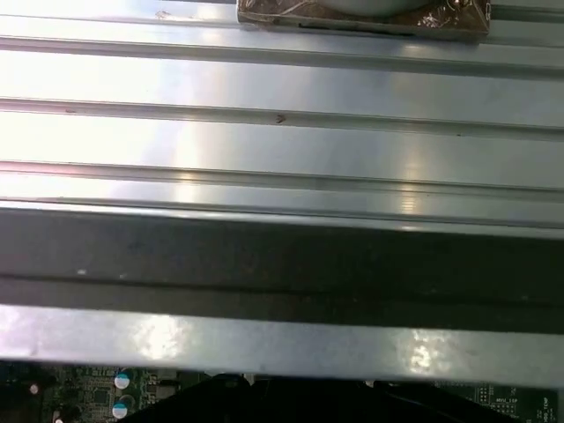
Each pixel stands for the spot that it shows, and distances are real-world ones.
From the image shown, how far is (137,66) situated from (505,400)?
0.291m

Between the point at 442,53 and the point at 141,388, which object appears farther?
the point at 442,53

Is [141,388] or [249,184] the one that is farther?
[249,184]

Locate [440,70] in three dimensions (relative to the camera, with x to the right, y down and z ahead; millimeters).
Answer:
(104, -94, 224)

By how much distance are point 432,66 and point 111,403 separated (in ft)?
0.904

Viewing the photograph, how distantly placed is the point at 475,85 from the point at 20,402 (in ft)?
1.026

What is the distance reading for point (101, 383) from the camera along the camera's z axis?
0.611ft

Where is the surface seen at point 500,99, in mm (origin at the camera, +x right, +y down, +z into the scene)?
(142, -74, 221)

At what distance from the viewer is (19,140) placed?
0.714 ft

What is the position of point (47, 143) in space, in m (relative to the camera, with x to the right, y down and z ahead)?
(-0.147, -0.046, 0.218)

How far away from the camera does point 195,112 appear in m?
0.221

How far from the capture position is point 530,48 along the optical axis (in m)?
0.224

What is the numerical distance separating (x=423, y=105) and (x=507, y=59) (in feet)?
0.208

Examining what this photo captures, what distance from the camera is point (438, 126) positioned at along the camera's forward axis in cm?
22.2

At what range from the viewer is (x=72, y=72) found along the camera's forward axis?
0.219m

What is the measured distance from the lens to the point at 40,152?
0.714 feet

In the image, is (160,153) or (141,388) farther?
(160,153)

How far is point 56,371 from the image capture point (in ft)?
0.612

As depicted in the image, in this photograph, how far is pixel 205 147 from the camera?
22.1 centimetres

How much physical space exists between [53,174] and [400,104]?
0.224 m

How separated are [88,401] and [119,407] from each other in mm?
22
